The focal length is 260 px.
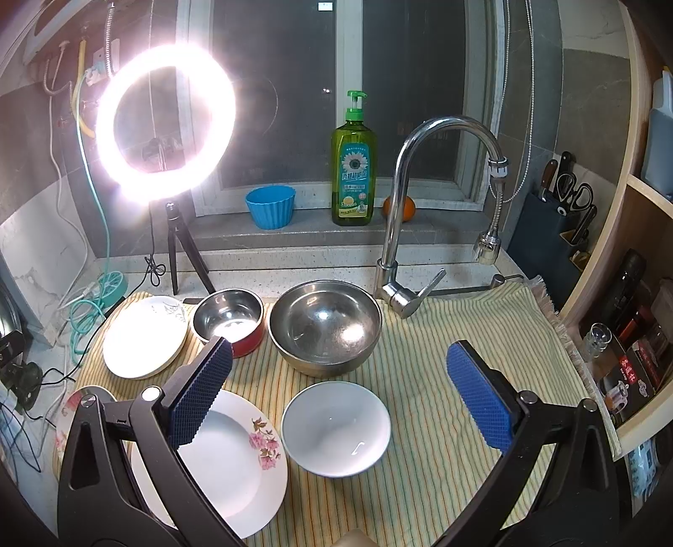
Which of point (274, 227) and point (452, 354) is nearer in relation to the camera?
point (452, 354)

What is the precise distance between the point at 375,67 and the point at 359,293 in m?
0.491

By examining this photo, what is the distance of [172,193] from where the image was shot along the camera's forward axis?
14.16 inches

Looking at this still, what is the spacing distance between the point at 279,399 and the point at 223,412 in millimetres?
75

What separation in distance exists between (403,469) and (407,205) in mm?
487

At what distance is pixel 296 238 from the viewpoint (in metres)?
0.537

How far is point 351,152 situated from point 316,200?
188 millimetres

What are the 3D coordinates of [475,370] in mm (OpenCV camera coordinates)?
(50, 38, 80)

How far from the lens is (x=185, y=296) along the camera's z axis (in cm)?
48.3

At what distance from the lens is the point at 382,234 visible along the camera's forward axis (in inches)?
21.41

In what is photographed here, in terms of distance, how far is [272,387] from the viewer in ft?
0.998

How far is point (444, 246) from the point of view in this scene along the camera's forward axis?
0.564m

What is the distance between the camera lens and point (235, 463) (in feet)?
0.681

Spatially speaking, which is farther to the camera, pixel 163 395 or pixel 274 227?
pixel 274 227

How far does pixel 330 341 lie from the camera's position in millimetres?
338

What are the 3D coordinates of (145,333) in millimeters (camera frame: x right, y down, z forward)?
(-341, 118, 356)

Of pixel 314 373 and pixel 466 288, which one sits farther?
pixel 466 288
